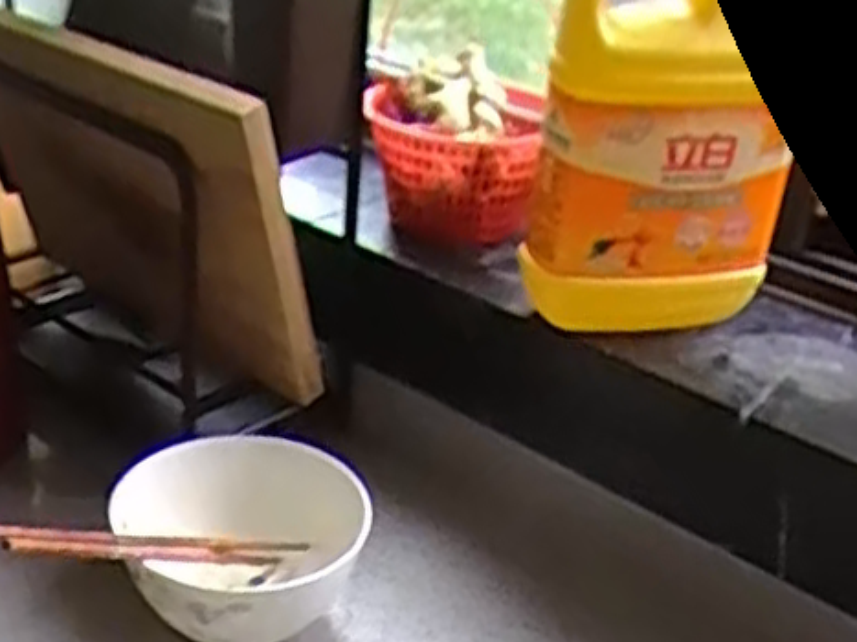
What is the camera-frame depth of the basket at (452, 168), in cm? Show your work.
Edges: (363, 107), (544, 107)
Physical size across the line of sight: about 13.9 cm
Apparent size = 544 - 363 = 181 px
Focal length: about 1200 px
Depth = focal length * physical size / apparent size = 1200 * 13.9 / 181 = 92.2 cm
